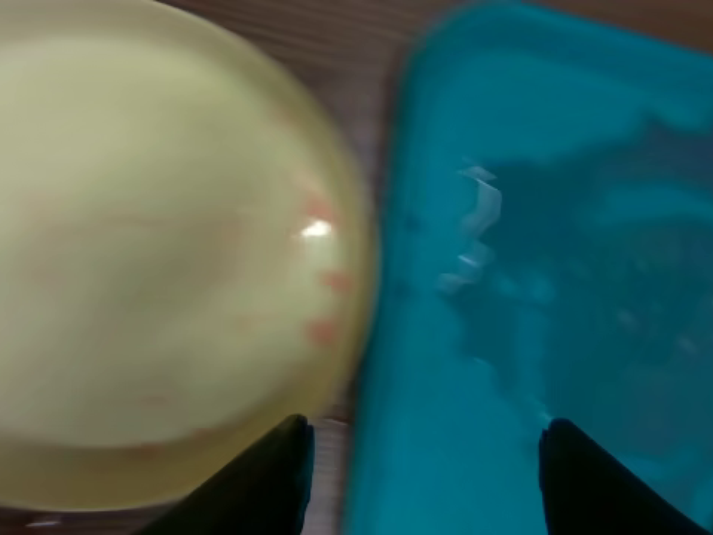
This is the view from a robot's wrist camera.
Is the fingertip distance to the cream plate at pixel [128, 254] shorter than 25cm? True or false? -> True.
